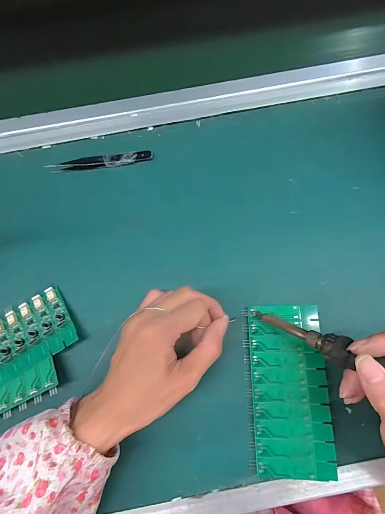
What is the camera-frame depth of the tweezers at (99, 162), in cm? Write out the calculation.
Opposite edges: (44, 167), (153, 156)
Real size across the view ≈ 12.2 cm
Size in the image = √((153 − 44)² + (167 − 156)²) = 110 px
Focal length ≈ 270 px
Depth = focal length × real size / size in the image = 270 × 12.2 / 110 = 29.9 cm
